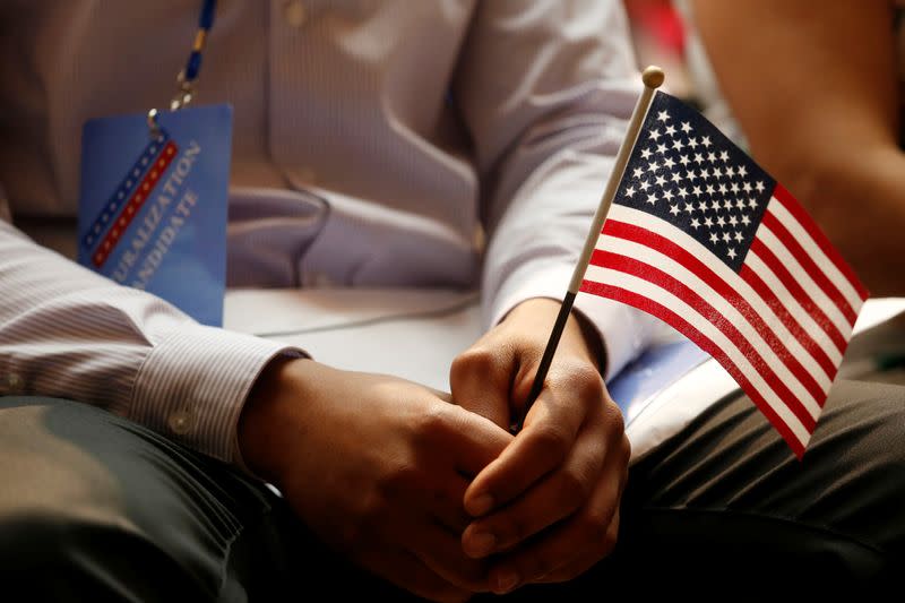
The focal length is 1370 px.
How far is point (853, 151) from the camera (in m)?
0.948
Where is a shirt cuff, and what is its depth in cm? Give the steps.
Location: (201, 387)
Endpoints: (152, 428), (258, 337)
Size in pixels = sqrt((258 - 152)^2 + (428 - 337)^2) = 140 px
Actual size ≈ 7.0 cm
Distance = focal length * actual size / size in pixels = 1370 * 7.0 / 140 = 68.5 cm
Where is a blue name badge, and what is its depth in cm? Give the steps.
Location: (160, 205)
Endpoints: (144, 114), (173, 304)
Size in pixels = sqrt((173 - 144)^2 + (304 - 114)^2) = 192 px
Actual size ≈ 11.1 cm
Distance = focal length * actual size / size in pixels = 1370 * 11.1 / 192 = 79.2 cm
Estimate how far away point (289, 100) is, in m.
0.847
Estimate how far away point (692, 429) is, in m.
0.726
